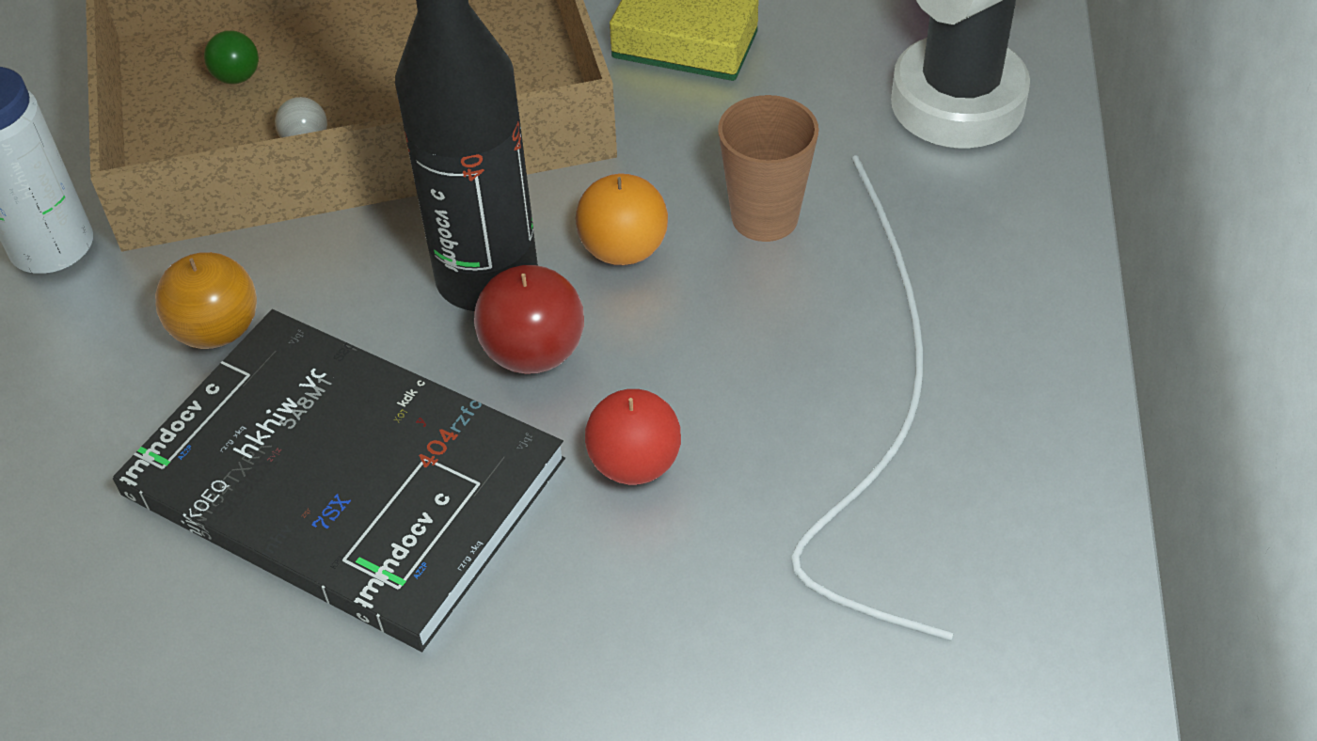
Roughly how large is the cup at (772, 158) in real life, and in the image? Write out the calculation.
True size ≈ 10.4 cm
Opposite edges: (763, 95), (784, 236)
Size in the image = sqrt((784 - 763)^2 + (236 - 95)^2) = 143 px
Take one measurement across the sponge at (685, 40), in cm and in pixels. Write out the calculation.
True size ≈ 11.6 cm
Opposite edges: (610, 40), (753, 40)
Size in the image = 753 - 610 = 143 px
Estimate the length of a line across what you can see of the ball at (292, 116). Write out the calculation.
True size ≈ 3.8 cm
Opposite edges: (275, 120), (324, 111)
Size in the image = sqrt((324 - 275)^2 + (120 - 111)^2) = 50 px
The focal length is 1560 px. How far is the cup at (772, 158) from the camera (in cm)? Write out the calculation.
Depth = focal length * true size / size in the image = 1560 * 10.4 / 143 = 113.5 cm
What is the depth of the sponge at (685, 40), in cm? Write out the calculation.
Depth = focal length * true size / size in the image = 1560 * 11.6 / 143 = 126.5 cm
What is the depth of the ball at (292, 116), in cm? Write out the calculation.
Depth = focal length * true size / size in the image = 1560 * 3.8 / 50 = 118.6 cm
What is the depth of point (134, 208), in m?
1.139
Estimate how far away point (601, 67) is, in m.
1.172
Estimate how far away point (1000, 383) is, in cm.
106.7
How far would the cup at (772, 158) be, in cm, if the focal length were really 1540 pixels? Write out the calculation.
Depth = focal length * true size / size in the image = 1540 * 10.4 / 143 = 112.0 cm
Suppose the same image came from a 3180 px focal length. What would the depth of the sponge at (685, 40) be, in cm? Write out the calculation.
Depth = focal length * true size / size in the image = 3180 * 11.6 / 143 = 258.0 cm
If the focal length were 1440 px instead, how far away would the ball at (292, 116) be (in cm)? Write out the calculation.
Depth = focal length * true size / size in the image = 1440 * 3.8 / 50 = 109.4 cm
